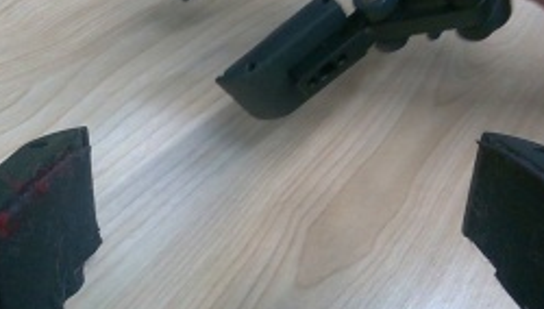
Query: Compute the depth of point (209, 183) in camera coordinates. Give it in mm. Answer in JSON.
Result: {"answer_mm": 175}
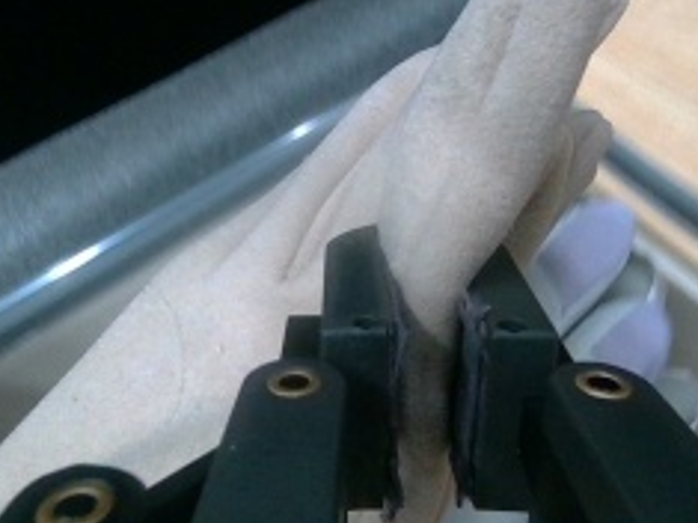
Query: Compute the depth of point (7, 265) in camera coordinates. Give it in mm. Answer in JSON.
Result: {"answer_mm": 1100}
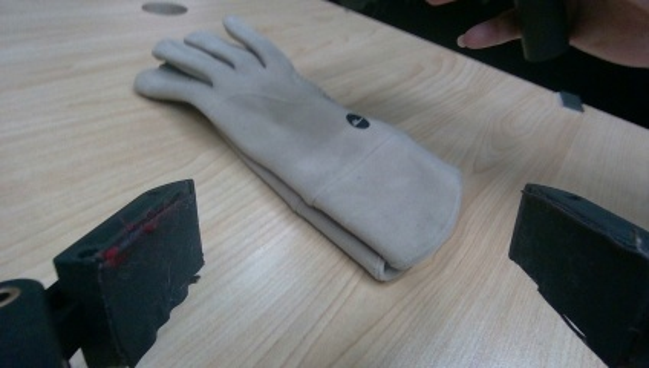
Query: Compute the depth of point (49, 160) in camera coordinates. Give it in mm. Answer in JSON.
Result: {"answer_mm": 179}
